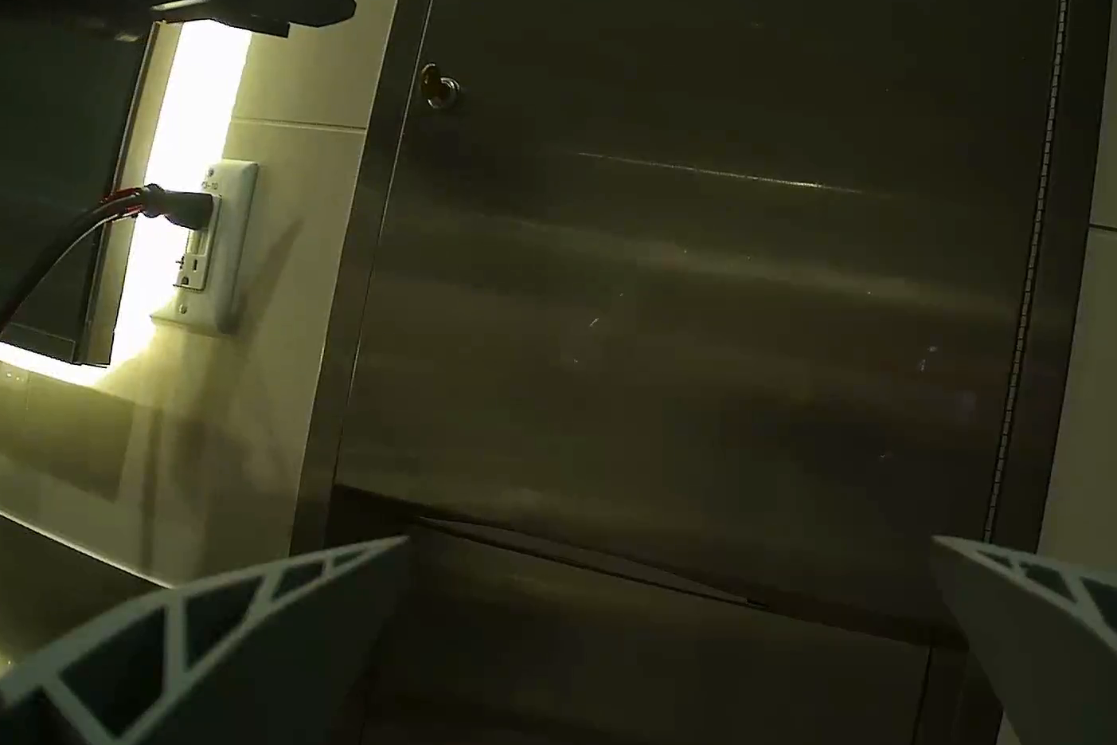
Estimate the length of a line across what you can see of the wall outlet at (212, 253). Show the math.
Actual size ~ 12.0 cm
Edges: (191, 328), (240, 160)
Size in the image = sqrt((240 - 191)**2 + (328 - 160)**2) = 175 px
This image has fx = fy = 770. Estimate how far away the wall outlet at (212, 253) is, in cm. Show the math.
Distance from the camera = focal length * actual size / size in the image = 770 * 12.0 / 175 = 52.8 cm
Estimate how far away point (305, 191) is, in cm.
50.1
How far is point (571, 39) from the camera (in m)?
0.464
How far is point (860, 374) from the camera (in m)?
0.418
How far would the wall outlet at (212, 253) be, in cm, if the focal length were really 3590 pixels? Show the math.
Distance from the camera = focal length * actual size / size in the image = 3590 * 12.0 / 175 = 246.2 cm
